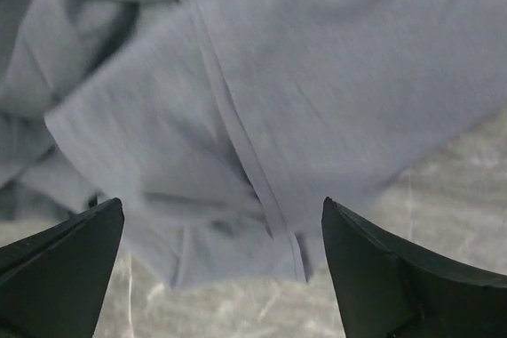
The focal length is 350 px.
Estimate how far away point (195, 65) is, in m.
0.155
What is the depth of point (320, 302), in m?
0.257
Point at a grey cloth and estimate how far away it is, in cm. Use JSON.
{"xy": [220, 91], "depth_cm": 15.7}
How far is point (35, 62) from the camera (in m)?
0.172
